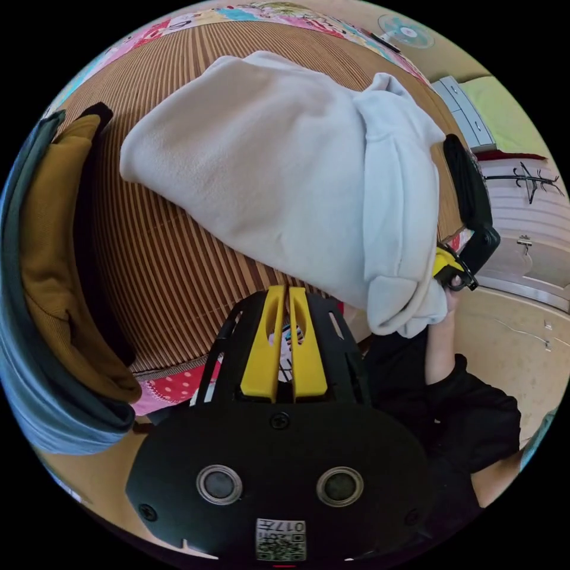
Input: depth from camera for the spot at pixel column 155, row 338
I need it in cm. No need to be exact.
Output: 15 cm.
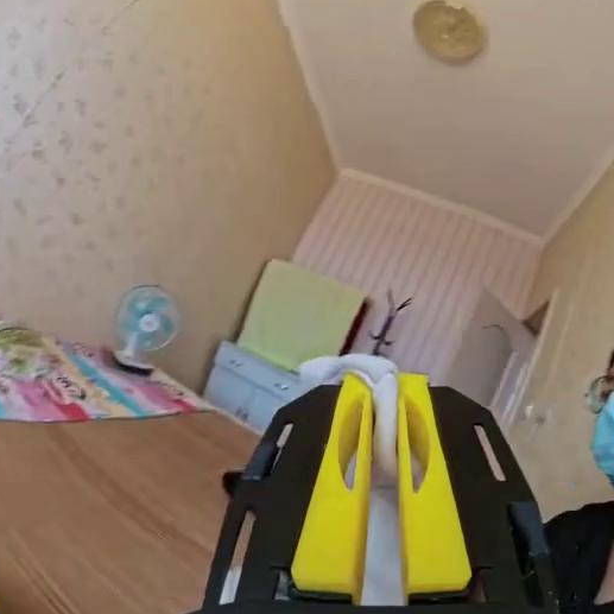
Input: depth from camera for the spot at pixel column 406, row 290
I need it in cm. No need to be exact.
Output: 334 cm.
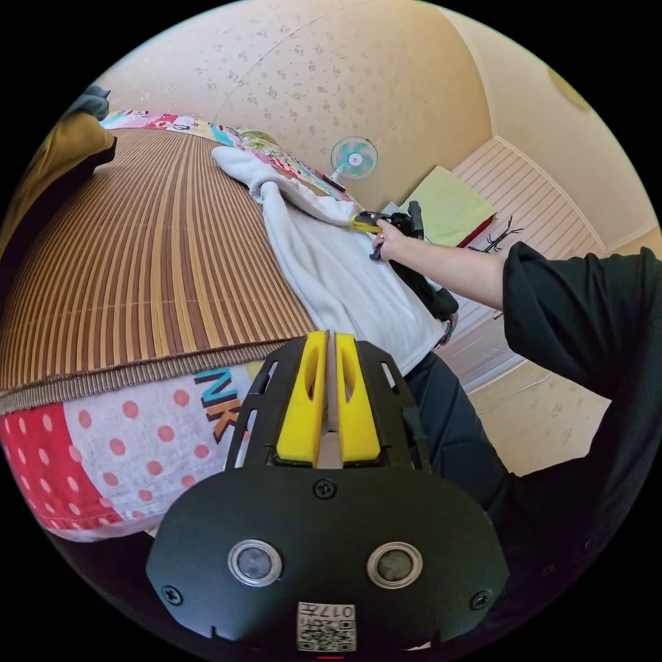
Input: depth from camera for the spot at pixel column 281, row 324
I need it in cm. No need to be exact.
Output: 19 cm.
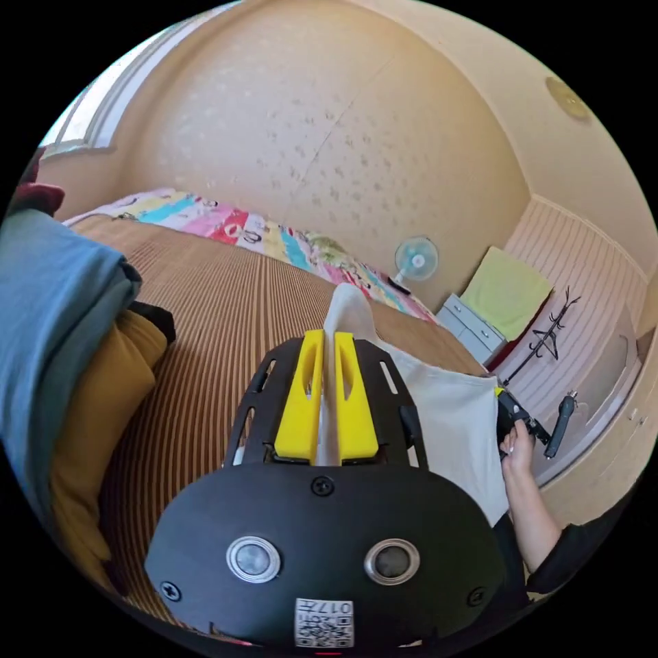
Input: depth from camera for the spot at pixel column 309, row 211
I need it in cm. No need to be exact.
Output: 139 cm.
